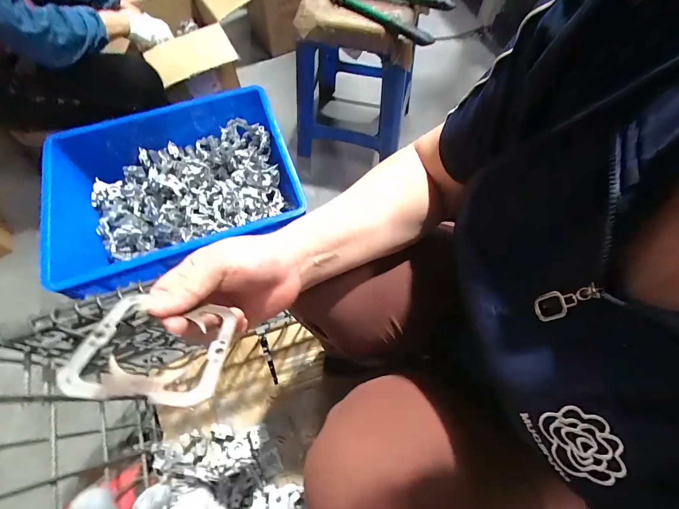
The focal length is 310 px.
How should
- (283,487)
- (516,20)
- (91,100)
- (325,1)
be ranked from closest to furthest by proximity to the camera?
(283,487)
(325,1)
(91,100)
(516,20)

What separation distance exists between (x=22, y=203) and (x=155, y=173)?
18.66 inches

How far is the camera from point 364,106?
1187 mm

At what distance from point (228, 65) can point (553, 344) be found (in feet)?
3.370

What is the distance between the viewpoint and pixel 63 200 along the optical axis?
0.721m

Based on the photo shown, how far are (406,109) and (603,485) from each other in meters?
1.174

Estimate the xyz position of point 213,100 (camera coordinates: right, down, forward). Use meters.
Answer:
(-0.317, -0.386, 0.785)

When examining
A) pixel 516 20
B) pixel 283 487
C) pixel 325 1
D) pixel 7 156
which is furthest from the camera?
pixel 516 20

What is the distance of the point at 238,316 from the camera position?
23.0 cm

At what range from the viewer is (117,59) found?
28.25 inches

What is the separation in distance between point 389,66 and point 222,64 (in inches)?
19.28

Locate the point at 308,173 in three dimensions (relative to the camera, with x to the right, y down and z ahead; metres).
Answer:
(-0.108, -0.285, 1.106)

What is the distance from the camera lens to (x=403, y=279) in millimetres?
337

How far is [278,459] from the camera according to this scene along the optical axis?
605 millimetres

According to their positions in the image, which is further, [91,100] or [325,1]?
[91,100]

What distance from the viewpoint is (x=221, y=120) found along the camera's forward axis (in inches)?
32.74

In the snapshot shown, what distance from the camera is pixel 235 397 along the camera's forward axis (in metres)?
0.651

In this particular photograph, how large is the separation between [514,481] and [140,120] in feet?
3.346

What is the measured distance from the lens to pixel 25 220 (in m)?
0.931

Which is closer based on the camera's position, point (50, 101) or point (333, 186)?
point (50, 101)

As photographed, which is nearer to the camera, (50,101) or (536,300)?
(536,300)

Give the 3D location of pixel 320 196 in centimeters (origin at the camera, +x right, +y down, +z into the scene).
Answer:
(-6.2, -18.9, 102.4)

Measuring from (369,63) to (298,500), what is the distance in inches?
46.38
